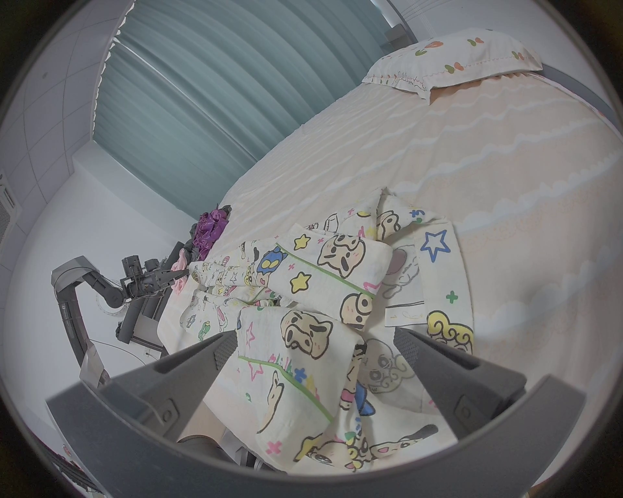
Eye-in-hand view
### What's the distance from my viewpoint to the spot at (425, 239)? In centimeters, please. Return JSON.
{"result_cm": 12.1}

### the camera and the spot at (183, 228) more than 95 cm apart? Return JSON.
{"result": true}

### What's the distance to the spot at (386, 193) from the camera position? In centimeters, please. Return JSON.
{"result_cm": 16.7}

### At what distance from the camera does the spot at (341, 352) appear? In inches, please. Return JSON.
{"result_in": 4.0}

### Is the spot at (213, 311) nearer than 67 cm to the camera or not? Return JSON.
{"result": true}

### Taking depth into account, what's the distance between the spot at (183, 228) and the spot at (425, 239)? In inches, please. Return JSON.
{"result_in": 116.9}

